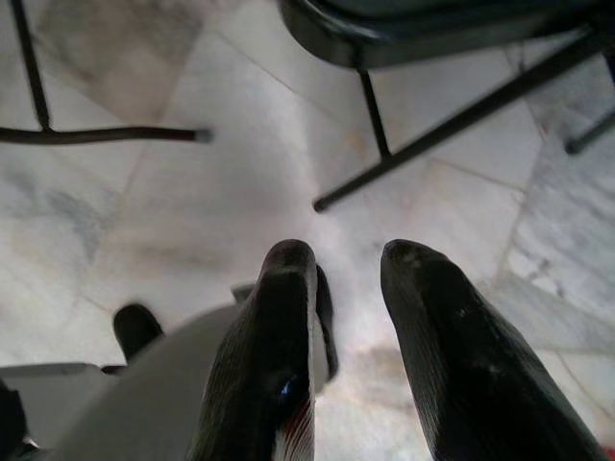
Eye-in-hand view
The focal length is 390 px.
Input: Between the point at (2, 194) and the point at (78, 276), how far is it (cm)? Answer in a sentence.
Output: In the real scene, the point at (78, 276) and the point at (2, 194) are separated by 22.0 cm, point to point.
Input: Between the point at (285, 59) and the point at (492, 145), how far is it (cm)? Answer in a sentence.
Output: In the real scene, the point at (492, 145) and the point at (285, 59) are separated by 39.8 cm, point to point.
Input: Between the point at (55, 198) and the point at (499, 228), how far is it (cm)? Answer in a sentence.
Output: In the real scene, the point at (499, 228) and the point at (55, 198) are separated by 79.3 cm, point to point.
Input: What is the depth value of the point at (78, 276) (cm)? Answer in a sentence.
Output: The point at (78, 276) has a depth from the camera of 68.7 cm.
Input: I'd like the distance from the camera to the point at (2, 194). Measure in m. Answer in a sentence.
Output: The distance from the camera to the point at (2, 194) is 0.718 m.
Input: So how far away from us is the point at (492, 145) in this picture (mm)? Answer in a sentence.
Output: The point at (492, 145) sits 665 mm from the camera.
